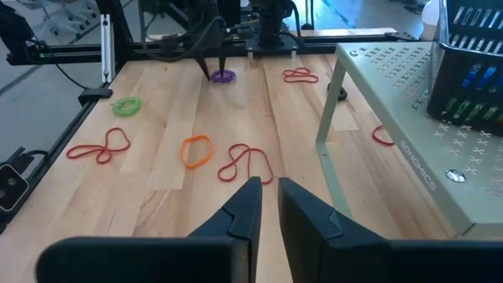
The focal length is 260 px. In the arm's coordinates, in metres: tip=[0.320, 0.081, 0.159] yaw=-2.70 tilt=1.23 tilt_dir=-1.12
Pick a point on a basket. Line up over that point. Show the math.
Basket: pixel (465, 102)
Going straight down, the gripper lands: below the image
Offset right in the image: about 0.126 m
Offset up in the image: about 0.068 m
Image right, in the arm's axes = (cos(yaw), sin(yaw)) = (cos(-2.70), sin(-2.70)) = (-0.904, -0.427)
Image up, in the arm's axes = (-sin(yaw), cos(yaw)) = (0.427, -0.904)
Move = offset right * image right + offset up * image up = 0.126 * (-0.904, -0.427) + 0.068 * (0.427, -0.904) = (-0.085, -0.115) m
Goal = tip + move = (0.320, 0.081) + (-0.085, -0.115) = (0.235, -0.034) m
Distance to move = sqrt((-0.085)^2 + (-0.115)^2) = 0.143 m
Lined up before moving (within 0.02 m)? 0.143 >= 0.02, so no
